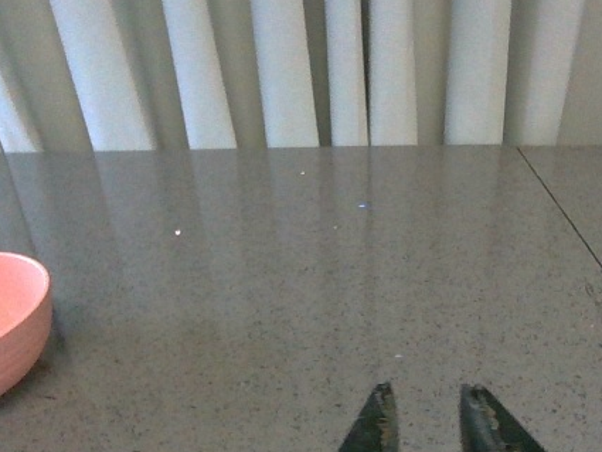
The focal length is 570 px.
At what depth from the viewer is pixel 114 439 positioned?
302mm

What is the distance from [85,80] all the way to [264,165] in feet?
0.817

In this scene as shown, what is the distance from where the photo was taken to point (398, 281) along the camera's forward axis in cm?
42.6

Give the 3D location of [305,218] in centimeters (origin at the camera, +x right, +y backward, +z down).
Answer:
(0.5, -54.0, -0.6)

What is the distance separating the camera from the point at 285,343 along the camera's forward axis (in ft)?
1.204

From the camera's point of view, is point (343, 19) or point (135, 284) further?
point (343, 19)

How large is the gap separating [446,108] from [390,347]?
443 mm

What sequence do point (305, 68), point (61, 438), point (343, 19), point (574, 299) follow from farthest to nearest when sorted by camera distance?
point (305, 68) → point (343, 19) → point (574, 299) → point (61, 438)

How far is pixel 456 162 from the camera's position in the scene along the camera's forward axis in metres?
0.653

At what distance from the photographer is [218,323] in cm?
39.3

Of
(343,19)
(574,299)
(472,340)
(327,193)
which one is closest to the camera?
(472,340)

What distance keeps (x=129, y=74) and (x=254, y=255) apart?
364 millimetres

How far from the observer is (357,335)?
14.51 inches

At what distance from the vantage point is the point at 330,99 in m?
0.713

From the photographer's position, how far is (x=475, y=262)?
0.443 m

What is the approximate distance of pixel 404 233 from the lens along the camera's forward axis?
49.9 cm

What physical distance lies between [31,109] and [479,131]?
0.569m

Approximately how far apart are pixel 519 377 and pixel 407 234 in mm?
199

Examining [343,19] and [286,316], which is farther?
[343,19]

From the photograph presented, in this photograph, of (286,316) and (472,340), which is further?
(286,316)

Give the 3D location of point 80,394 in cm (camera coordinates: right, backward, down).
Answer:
(-12.9, -33.7, 9.9)

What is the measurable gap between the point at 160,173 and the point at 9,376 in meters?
0.377

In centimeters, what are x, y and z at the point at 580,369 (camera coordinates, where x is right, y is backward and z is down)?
(16.9, -32.0, 8.6)
